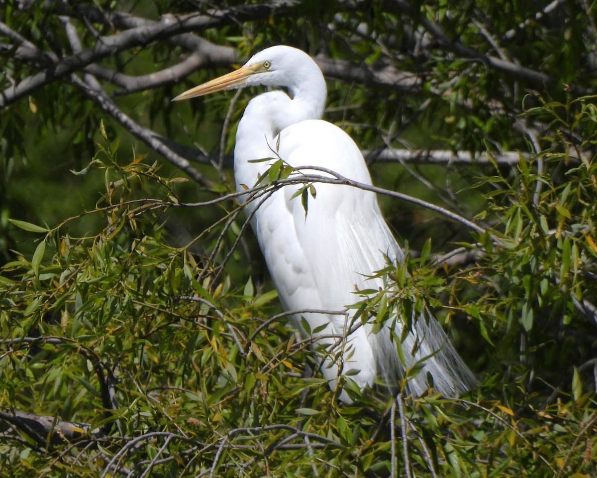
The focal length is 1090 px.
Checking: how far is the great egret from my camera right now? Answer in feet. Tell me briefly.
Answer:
4.4 feet.
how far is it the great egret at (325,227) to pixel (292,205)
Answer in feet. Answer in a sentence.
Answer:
I'd say 0.2 feet.
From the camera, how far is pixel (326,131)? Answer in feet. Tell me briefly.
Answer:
Roughly 4.6 feet from the viewpoint.
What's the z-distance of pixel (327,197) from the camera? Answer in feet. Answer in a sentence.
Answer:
The depth is 4.4 feet.
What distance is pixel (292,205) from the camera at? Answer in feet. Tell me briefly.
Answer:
4.5 feet, roughly.
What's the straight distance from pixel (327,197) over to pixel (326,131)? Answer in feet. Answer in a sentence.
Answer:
That's roughly 0.3 feet.
